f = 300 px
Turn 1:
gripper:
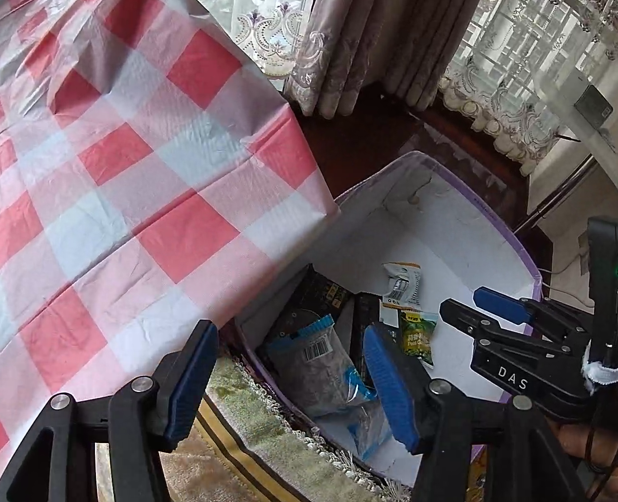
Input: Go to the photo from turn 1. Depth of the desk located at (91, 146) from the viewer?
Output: About 20.4 centimetres
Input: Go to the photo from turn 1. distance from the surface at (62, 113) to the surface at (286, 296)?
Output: About 32.9 centimetres
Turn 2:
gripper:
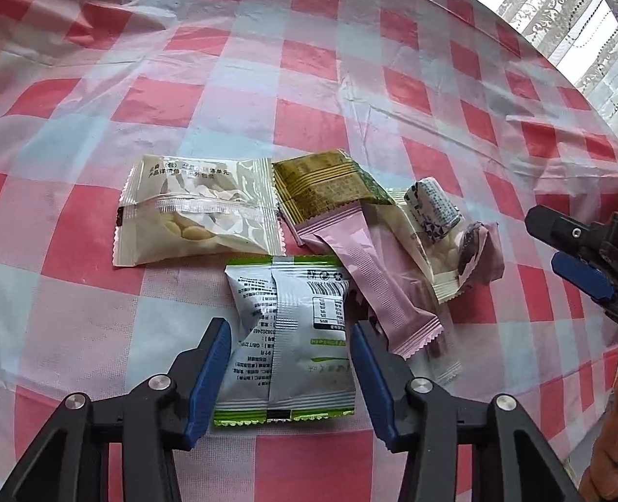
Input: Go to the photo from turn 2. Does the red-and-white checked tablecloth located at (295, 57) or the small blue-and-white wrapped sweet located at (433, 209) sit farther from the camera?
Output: The red-and-white checked tablecloth
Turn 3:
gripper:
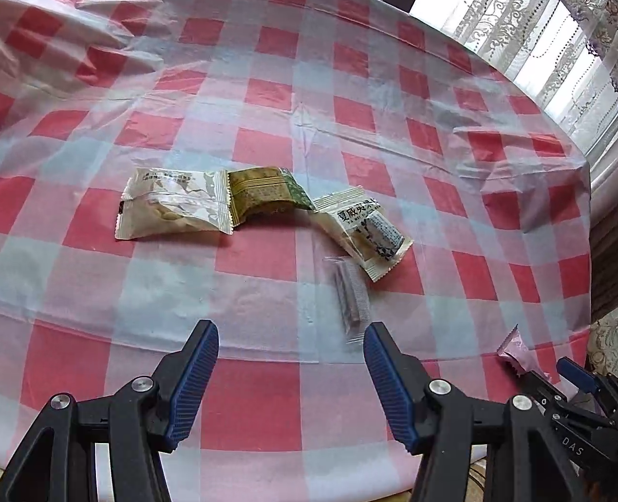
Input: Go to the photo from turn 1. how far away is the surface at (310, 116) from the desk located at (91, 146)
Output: About 118.1 centimetres
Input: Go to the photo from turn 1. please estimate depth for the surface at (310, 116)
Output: About 125.1 centimetres
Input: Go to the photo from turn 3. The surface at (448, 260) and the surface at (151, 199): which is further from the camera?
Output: The surface at (448, 260)
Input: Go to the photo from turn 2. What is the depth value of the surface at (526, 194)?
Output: About 30.1 centimetres
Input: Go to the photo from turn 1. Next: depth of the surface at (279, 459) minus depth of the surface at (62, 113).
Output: About -9.4 centimetres
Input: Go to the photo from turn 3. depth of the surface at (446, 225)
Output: About 30.8 centimetres
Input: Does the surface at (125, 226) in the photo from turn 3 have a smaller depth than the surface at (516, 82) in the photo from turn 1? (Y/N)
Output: Y
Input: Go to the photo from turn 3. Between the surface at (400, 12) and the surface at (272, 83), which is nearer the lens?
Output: The surface at (272, 83)
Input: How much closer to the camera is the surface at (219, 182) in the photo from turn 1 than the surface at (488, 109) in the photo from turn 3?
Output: 19.4 centimetres
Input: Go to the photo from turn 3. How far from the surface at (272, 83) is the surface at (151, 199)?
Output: About 24.6 centimetres
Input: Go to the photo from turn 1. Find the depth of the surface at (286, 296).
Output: About 32.9 centimetres
